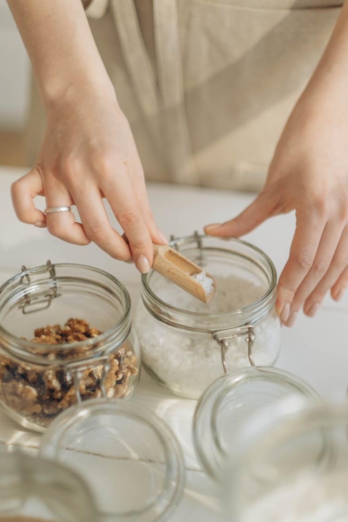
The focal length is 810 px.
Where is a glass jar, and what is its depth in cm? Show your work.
Location: (214, 325)
Endpoints: (156, 378), (263, 253)
Apparent size = √((263 - 156)² + (378 - 253)²) = 165 px
True size ≈ 11.7 cm
Depth = focal length · true size / apparent size = 810 · 11.7 / 165 = 57.4 cm
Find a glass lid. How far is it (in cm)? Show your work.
Location: (238, 410)
Endpoints: (194, 447), (283, 370)
Apparent size = √((283 - 194)² + (447 - 370)²) = 118 px
True size ≈ 7.6 cm
Depth = focal length · true size / apparent size = 810 · 7.6 / 118 = 52.2 cm
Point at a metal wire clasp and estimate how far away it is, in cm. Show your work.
Location: (37, 300)
Endpoints: (32, 312), (48, 259)
Apparent size = √((48 - 32)² + (312 - 259)²) = 55 px
True size ≈ 4.2 cm
Depth = focal length · true size / apparent size = 810 · 4.2 / 55 = 61.9 cm
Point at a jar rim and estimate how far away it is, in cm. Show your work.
Location: (207, 314)
Endpoints: (141, 289), (276, 275)
Apparent size = √((276 - 141)² + (289 - 275)²) = 136 px
True size ≈ 9.5 cm
Depth = focal length · true size / apparent size = 810 · 9.5 / 136 = 56.6 cm
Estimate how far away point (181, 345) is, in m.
0.572
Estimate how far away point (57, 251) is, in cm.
74.0
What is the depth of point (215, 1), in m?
0.738
